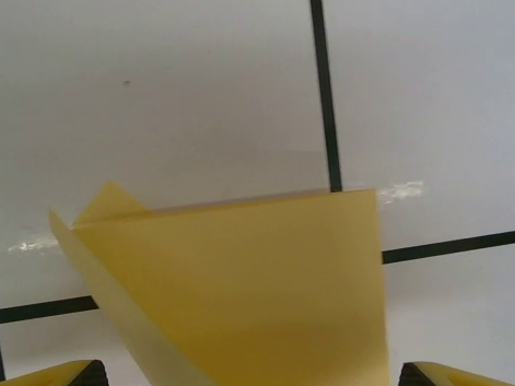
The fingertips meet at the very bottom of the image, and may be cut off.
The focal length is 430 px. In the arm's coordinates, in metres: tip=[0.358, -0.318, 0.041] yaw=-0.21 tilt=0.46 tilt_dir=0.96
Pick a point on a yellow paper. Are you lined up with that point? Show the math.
Yellow paper: pixel (245, 307)
Going straight down, the gripper lands at: (236, 345)
Gap right in the image ≈ 0.002 m
Gap up in the image ≈ 0.010 m
Image right, in the arm's axes = (cos(yaw), sin(yaw)) = (cos(-0.21), sin(-0.21)) = (0.978, -0.208)
Image up, in the arm's axes = (-sin(yaw), cos(yaw)) = (0.208, 0.978)
Move = gap right × image right + gap up × image up = 0.002 × (0.978, -0.208) + 0.010 × (0.208, 0.978) = (0.004, 0.009) m
Goal = tip + move = (0.358, -0.318) + (0.004, 0.009) = (0.362, -0.309) m
Distance to move = √(0.004² + 0.009²) = 0.010 m
Lined up (within 0.02 m)? 0.010 < 0.02, so yes
